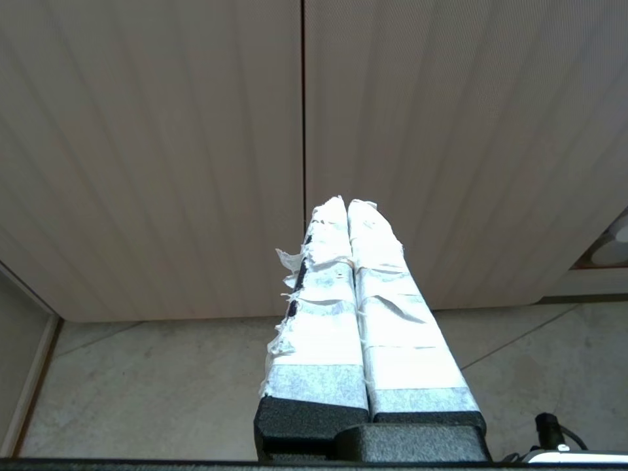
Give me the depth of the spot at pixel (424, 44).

About 0.355 m from the camera.

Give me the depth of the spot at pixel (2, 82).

About 0.364 m from the camera.

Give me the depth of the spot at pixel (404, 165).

About 0.470 m from the camera.

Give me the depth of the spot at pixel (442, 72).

About 0.378 m from the camera.

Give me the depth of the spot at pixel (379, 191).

About 0.502 m from the camera.

